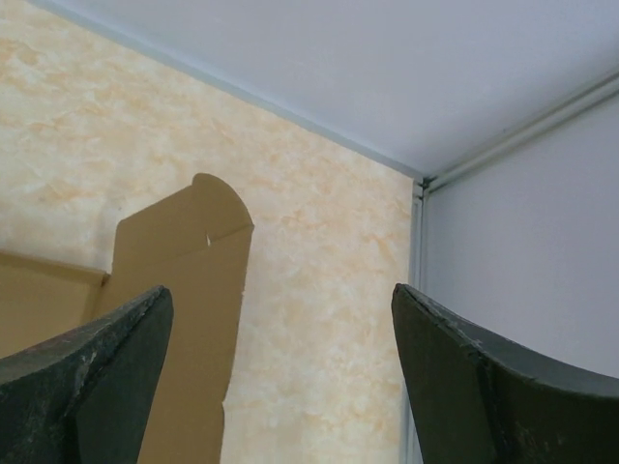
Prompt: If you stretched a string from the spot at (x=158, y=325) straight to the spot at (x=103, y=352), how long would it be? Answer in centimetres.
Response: approx 3.8 centimetres

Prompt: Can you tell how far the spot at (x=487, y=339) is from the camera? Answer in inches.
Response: About 3.8 inches from the camera.

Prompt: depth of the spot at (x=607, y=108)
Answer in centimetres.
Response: 58.2 centimetres, roughly.

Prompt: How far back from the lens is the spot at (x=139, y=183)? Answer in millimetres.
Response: 547 millimetres, roughly.

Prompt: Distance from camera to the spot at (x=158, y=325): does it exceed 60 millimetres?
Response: Yes

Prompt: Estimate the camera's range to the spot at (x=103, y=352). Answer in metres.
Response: Its depth is about 0.090 metres.

